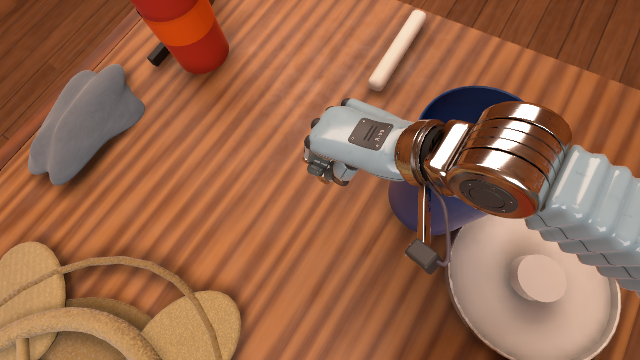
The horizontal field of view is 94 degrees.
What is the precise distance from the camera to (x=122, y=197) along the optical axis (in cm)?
60.8

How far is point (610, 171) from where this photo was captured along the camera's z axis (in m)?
0.21

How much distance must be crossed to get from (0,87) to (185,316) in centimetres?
206.9

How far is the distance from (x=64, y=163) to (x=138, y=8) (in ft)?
1.12

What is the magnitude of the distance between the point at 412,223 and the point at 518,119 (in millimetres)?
316

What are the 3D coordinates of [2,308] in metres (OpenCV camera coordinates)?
(-0.569, 0.230, 0.538)

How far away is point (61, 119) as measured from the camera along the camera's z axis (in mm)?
641

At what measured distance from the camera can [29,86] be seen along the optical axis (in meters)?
1.65

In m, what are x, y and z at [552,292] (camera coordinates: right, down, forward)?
(0.351, 0.170, 0.453)

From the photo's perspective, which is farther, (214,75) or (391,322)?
(214,75)

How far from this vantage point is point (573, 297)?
0.48m

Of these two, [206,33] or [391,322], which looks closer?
[391,322]

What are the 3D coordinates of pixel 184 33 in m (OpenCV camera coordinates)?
(-0.261, -0.282, 0.577)

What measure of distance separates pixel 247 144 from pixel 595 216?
54.8 cm

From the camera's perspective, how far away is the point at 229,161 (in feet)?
2.01

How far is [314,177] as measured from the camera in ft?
1.93

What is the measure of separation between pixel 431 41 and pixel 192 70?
539mm

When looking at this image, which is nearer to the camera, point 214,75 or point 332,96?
point 332,96

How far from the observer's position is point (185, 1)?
21.07 inches

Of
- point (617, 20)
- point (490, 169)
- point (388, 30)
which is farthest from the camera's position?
point (617, 20)

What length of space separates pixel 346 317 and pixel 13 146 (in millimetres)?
803

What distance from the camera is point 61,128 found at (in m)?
0.63

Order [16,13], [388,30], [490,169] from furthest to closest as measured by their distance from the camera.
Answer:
[16,13]
[388,30]
[490,169]
